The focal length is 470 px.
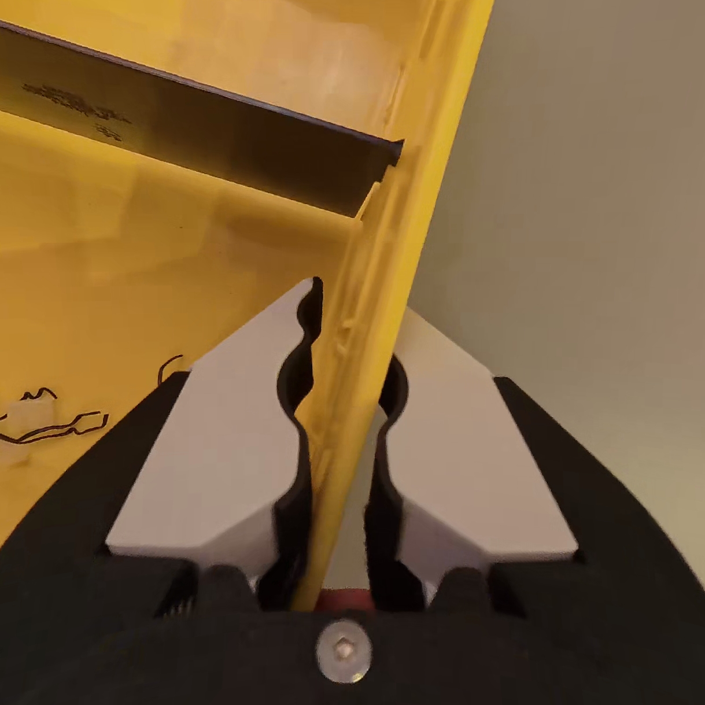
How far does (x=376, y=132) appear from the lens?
18.2 centimetres

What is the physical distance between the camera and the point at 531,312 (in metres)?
0.194

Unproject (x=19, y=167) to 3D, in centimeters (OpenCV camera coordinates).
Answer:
(-13.2, -7.4, 17.8)

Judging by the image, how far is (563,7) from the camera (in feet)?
0.624

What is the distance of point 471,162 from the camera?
0.191 meters

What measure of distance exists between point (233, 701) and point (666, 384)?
0.683ft

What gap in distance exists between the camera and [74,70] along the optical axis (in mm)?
121

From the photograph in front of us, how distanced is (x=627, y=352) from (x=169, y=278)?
19.0 cm

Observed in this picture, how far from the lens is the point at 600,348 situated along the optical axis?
196mm

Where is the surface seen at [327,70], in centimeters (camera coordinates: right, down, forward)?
(-1.0, -11.5, 18.2)

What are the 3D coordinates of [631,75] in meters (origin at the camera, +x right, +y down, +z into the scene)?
(0.117, -0.117, 0.192)

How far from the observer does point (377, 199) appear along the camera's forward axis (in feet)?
0.452

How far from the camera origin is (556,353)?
0.641 feet

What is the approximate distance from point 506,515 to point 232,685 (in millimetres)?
42

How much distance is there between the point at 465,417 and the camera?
0.282ft

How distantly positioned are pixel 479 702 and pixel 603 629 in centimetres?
2.0
